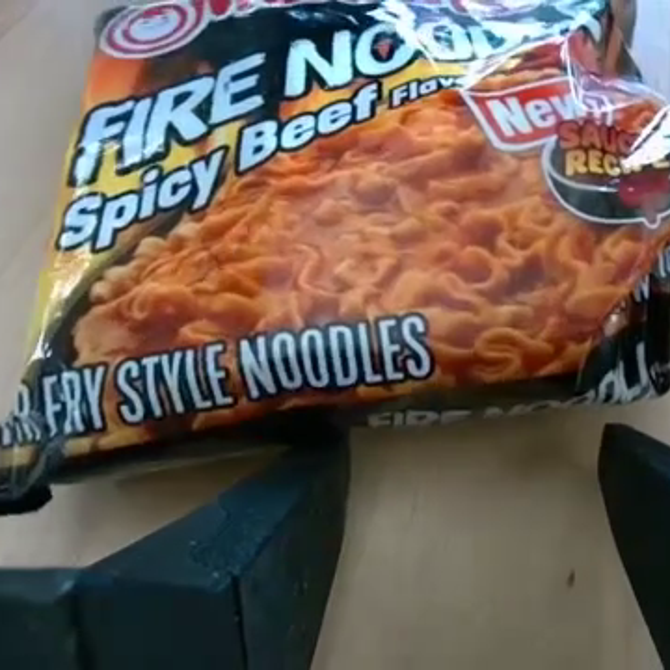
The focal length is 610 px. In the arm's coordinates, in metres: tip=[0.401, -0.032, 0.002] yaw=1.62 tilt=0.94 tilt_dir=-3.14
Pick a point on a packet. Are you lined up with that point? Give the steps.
Packet: at (393, 233)
Going straight down, the gripper lands at: (472, 446)
Gap right in the image ≈ -0.016 m
Gap up in the image ≈ 0.018 m
Image right, in the arm's axes = (cos(yaw), sin(yaw)) = (cos(1.62), sin(1.62)) = (-0.049, 0.999)
Image up, in the arm's axes = (-sin(yaw), cos(yaw)) = (-0.999, -0.049)
Move = gap right · image right + gap up · image up = -0.016 · (-0.049, 0.999) + 0.018 · (-0.999, -0.049) = (-0.017, -0.017) m
New position = tip + move = (0.401, -0.032) + (-0.017, -0.017) = (0.384, -0.049) m
Distance to move = √((-0.017)² + (-0.017)²) = 0.024 m
Lined up (within 0.02 m)? 0.024 ≥ 0.02, so no
